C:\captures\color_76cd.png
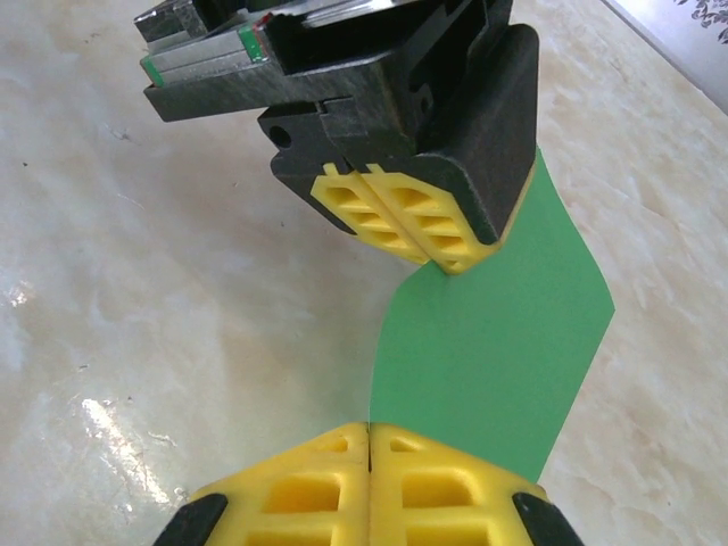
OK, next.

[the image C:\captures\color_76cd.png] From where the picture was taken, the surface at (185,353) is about 14 centimetres away.
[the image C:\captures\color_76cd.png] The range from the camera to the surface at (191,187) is 17 centimetres.
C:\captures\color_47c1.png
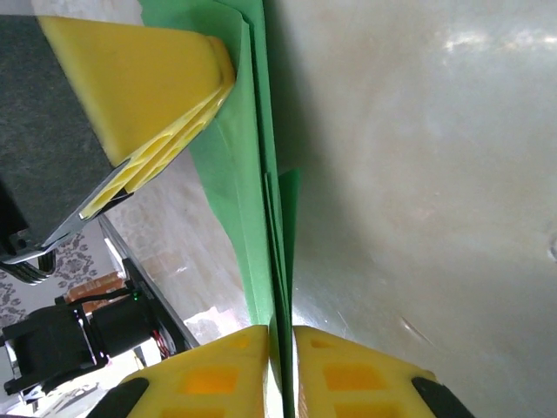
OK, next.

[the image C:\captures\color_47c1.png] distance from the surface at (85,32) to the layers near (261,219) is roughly 7 centimetres
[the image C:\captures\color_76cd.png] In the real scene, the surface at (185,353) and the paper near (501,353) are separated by 12 centimetres, point to point.
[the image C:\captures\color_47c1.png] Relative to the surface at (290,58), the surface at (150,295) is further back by 33 centimetres.
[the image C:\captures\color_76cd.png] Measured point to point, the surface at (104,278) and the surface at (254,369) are 6 centimetres apart.
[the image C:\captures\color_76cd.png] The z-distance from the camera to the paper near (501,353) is 18 centimetres.
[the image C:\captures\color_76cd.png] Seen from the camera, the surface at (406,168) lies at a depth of 9 centimetres.
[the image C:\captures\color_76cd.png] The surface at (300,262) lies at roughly 18 centimetres from the camera.
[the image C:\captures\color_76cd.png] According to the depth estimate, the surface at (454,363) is 16 centimetres from the camera.
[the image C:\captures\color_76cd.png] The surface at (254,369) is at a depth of 15 centimetres.
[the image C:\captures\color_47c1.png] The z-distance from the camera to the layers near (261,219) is 11 centimetres.
